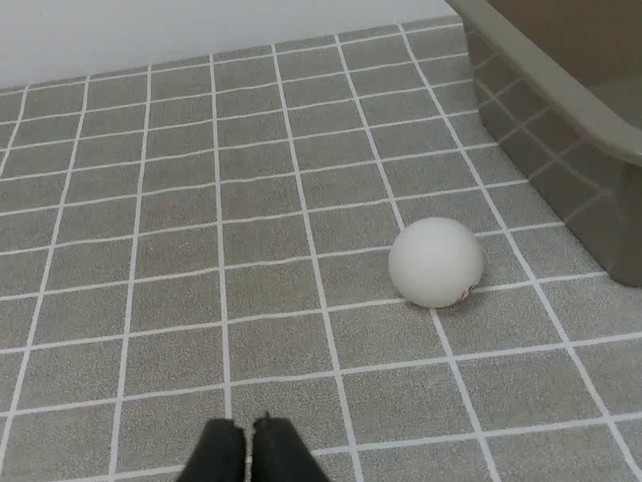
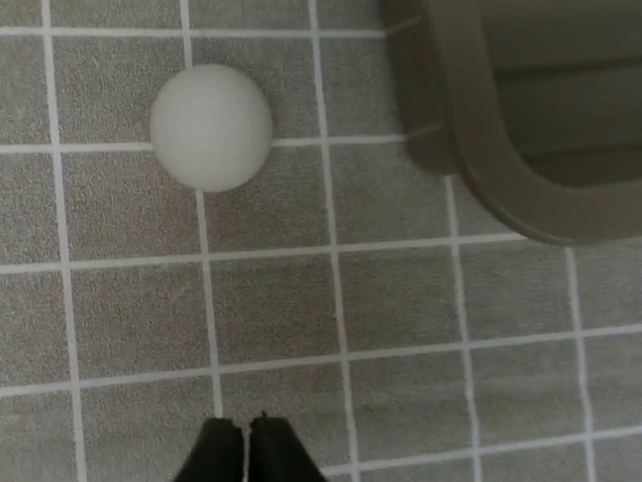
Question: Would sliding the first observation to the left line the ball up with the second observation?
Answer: yes

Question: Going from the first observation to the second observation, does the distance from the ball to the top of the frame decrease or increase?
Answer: decrease

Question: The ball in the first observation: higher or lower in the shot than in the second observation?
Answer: lower

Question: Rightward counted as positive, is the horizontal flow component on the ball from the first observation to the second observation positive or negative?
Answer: negative

